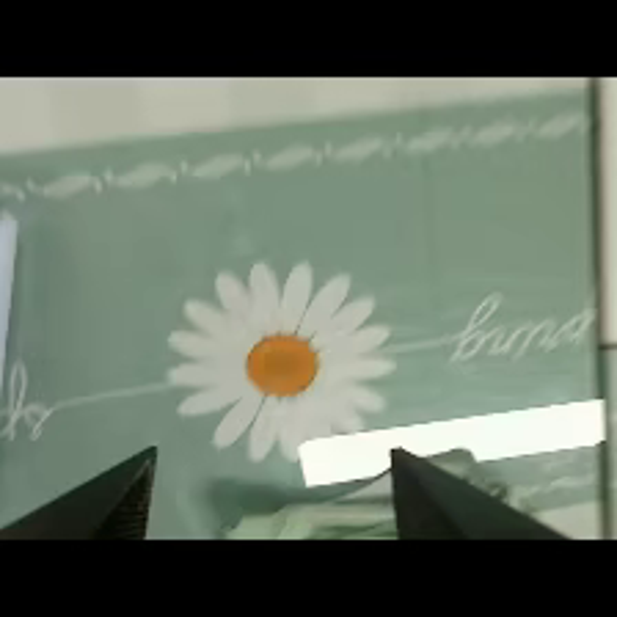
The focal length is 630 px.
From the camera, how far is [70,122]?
299 mm

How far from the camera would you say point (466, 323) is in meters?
0.358

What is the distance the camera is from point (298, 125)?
0.318 metres

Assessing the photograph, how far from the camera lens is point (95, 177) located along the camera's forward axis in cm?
30.7

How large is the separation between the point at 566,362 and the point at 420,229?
0.126 meters

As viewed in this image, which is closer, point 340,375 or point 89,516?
point 89,516

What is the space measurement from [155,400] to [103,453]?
0.042 metres

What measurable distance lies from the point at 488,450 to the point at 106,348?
0.783ft

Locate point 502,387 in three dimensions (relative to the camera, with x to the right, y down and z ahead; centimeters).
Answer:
(14.0, 2.6, 37.7)

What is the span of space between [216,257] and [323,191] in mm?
65

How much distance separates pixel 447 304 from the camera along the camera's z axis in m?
0.354

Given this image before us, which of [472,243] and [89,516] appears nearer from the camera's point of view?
[89,516]

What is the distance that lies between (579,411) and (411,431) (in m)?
0.110

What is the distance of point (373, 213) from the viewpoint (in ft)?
1.096

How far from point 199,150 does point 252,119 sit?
3.0 centimetres

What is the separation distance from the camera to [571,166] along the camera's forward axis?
347 millimetres

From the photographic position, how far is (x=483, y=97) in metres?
0.327

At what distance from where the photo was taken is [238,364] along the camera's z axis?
13.48 inches

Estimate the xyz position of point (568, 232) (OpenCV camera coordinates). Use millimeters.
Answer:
(170, -62, 357)

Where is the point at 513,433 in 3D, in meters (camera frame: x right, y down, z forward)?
(0.152, 0.056, 0.391)

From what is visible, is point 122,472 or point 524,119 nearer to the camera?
point 122,472
